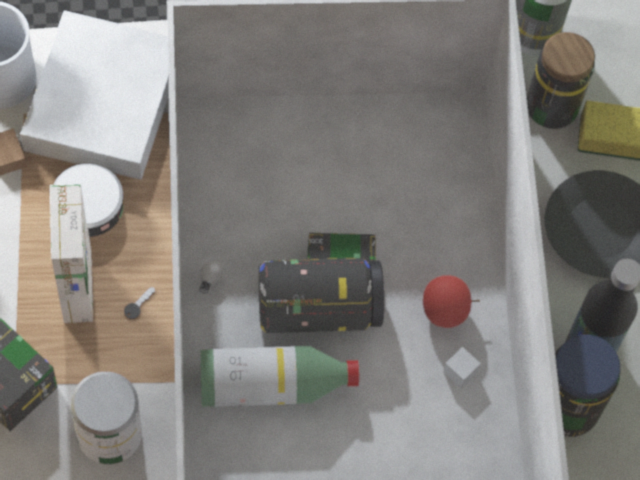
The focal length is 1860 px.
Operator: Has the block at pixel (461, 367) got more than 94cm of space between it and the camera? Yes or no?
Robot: yes
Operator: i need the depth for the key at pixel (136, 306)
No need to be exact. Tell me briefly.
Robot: 220cm or so.
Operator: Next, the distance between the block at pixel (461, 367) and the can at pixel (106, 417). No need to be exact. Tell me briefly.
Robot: Just about 42cm.
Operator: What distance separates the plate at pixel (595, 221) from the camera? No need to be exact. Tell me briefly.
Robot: 228cm from the camera.
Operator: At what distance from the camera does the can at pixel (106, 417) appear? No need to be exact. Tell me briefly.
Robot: Looks like 203cm.
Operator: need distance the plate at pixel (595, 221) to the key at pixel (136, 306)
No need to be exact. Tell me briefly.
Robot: Around 57cm, point to point.
